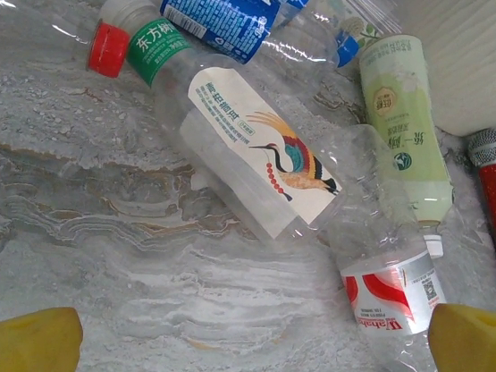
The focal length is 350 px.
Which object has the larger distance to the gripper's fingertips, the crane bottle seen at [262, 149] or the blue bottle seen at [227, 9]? blue bottle
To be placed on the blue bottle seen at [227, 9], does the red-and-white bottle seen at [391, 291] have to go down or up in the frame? up
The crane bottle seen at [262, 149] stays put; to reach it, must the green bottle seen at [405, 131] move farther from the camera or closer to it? closer
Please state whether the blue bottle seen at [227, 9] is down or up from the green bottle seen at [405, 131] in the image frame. up
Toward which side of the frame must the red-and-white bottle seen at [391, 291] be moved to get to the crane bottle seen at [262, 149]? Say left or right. left
